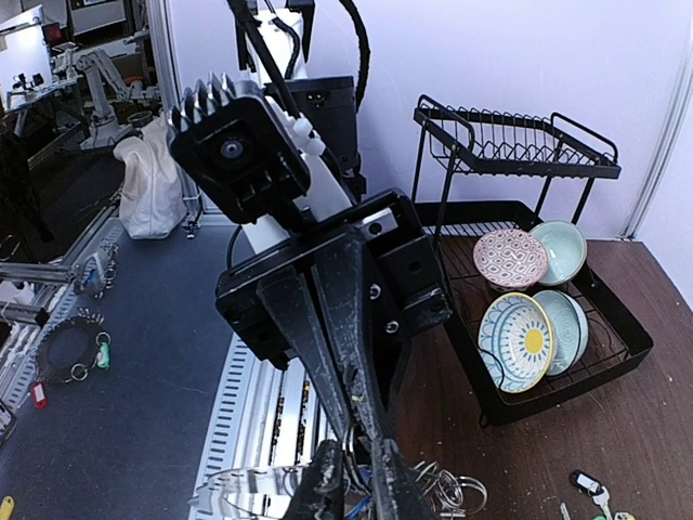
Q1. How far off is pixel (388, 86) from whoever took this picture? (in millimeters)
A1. I'd say 569 millimeters.

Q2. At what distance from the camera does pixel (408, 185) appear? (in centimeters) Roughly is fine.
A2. That's 69 centimeters.

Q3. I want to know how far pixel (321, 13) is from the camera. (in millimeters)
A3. Depth: 490 millimeters.

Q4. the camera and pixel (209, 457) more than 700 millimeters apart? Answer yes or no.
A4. no

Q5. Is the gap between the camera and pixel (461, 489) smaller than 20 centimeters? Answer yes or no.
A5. no

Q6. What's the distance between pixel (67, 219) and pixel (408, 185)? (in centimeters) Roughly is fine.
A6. About 250 centimeters apart.

